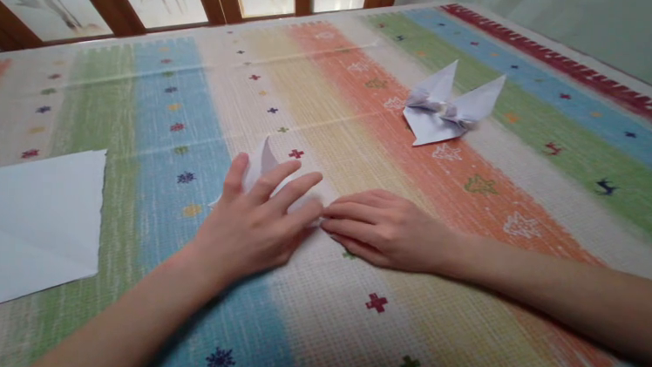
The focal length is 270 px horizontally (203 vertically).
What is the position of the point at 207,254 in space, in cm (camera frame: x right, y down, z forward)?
(-9.7, 7.6, 22.3)

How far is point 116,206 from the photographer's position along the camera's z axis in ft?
1.003

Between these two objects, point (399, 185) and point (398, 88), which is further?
point (398, 88)

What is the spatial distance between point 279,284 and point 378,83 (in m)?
0.433

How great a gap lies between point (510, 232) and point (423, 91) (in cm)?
26.0

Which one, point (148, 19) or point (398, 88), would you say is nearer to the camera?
point (398, 88)

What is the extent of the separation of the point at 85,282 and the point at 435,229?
344 millimetres

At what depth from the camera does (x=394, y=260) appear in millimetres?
260

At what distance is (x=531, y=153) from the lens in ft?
1.295

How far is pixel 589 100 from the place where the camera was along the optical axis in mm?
475

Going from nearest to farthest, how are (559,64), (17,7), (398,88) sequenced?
1. (398,88)
2. (559,64)
3. (17,7)

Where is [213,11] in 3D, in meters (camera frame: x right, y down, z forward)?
(-0.734, -1.481, 1.562)

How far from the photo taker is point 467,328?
0.895 ft

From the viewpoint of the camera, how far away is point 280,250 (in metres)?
0.248

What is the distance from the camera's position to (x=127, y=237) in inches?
11.36

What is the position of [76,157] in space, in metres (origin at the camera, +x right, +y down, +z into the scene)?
(-0.335, -0.046, 0.335)

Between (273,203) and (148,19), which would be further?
(148,19)

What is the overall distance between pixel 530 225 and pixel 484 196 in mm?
59

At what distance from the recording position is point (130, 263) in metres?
0.275

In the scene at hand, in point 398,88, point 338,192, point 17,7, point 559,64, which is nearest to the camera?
point 338,192

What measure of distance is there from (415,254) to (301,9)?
7.413 ft

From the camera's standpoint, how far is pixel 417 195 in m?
0.343

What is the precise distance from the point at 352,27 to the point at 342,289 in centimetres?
68.5
